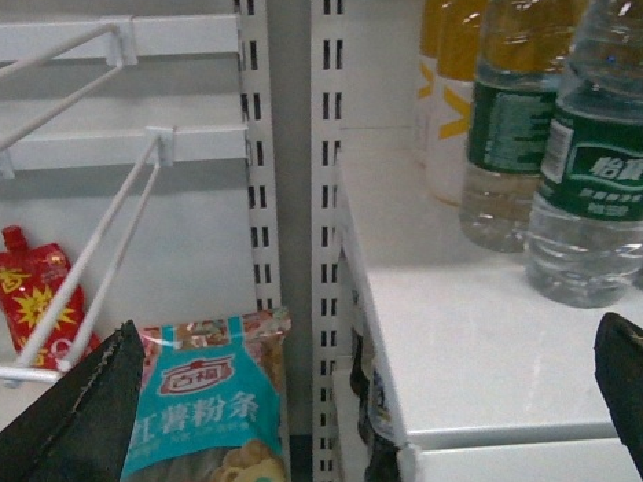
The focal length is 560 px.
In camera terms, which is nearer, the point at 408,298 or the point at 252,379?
the point at 408,298

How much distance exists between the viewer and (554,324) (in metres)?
0.322

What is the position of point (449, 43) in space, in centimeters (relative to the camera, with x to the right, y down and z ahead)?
(9.2, -14.2, 39.1)

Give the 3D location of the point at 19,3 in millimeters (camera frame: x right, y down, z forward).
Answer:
(-246, -194, 438)

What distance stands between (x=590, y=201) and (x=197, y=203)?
384 mm

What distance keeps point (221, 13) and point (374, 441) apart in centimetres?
40.6

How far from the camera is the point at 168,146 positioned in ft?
1.627

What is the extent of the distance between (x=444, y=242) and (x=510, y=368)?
0.128m

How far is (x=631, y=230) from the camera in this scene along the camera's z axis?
30.1 cm

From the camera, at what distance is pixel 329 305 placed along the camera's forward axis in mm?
660

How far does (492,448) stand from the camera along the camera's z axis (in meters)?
0.253

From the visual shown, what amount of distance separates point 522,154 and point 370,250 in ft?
0.393

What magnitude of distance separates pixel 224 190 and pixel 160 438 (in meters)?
0.244

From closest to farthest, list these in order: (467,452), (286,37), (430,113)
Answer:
(467,452) < (430,113) < (286,37)

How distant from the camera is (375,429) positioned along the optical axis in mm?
499

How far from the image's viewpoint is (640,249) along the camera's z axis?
314 mm

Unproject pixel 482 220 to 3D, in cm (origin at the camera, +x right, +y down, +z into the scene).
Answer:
(11.2, -1.5, 38.5)

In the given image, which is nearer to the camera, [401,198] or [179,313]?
[401,198]

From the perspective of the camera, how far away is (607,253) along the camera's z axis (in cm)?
31.2

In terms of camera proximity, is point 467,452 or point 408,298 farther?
point 408,298

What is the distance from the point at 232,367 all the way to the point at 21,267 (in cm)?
24.2

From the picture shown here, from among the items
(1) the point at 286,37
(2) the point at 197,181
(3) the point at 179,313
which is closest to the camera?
(1) the point at 286,37

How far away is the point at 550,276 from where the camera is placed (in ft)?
1.092
